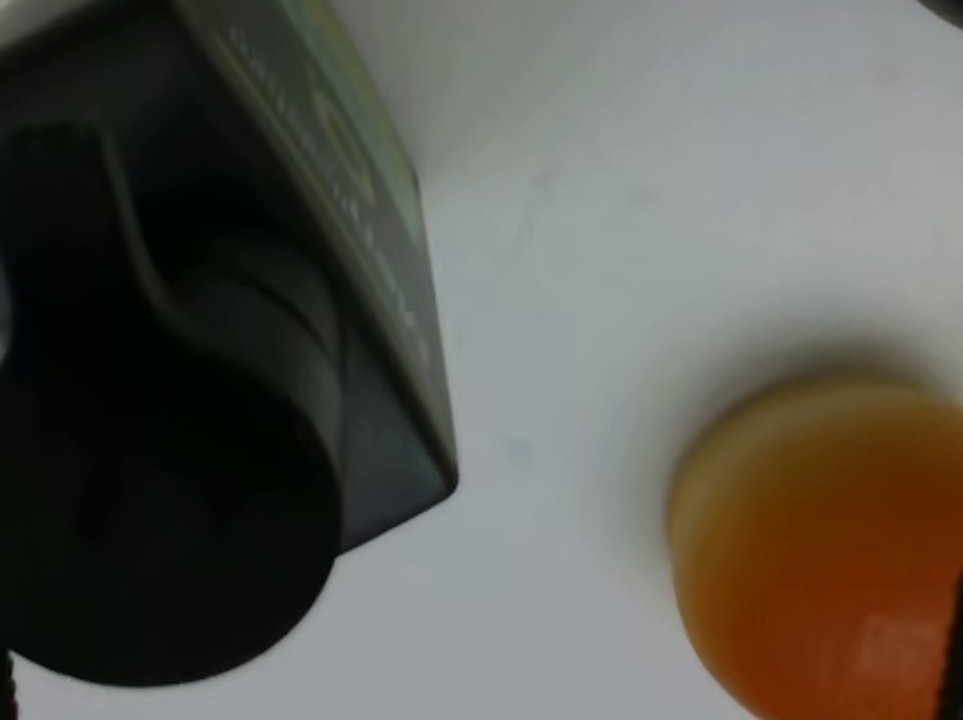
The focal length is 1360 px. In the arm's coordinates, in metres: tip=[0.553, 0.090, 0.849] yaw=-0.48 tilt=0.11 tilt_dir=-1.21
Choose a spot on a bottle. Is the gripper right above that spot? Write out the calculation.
Bottle: at (196, 218)
Where the gripper would land: (447, 413)
Error right in the image ≈ -0.026 m
Error up in the image ≈ 0.025 m
Image right, in the arm's axes = (cos(yaw), sin(yaw)) = (cos(-0.48), sin(-0.48)) = (0.887, -0.462)
Image up, in the arm's axes = (-sin(yaw), cos(yaw)) = (0.462, 0.887)
Move = error right × image right + error up × image up = -0.026 × (0.887, -0.462) + 0.025 × (0.462, 0.887) = (-0.012, 0.034) m
New position = tip + move = (0.553, 0.090) + (-0.012, 0.034) = (0.541, 0.124) m
Length of the move = √((-0.012)² + 0.034²) = 0.036 m
Lined up (within 0.02 m)? 0.036 ≥ 0.02, so no
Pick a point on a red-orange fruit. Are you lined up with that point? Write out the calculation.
Red-orange fruit: at (847, 557)
Where the gripper would land: (447, 413)
Error right in the image ≈ 0.069 m
Error up in the image ≈ -0.060 m
Image right, in the arm's axes = (cos(yaw), sin(yaw)) = (cos(-0.48), sin(-0.48)) = (0.887, -0.462)
Image up, in the arm's axes = (-sin(yaw), cos(yaw)) = (0.462, 0.887)
Move = error right × image right + error up × image up = 0.069 × (0.887, -0.462) + (-0.060) × (0.462, 0.887) = (0.033, -0.085) m
New position = tip + move = (0.553, 0.090) + (0.033, -0.085) = (0.586, 0.005) m
Length of the move = √(0.033² + (-0.085)²) = 0.091 m
Lined up (within 0.02 m)? 0.091 ≥ 0.02, so no
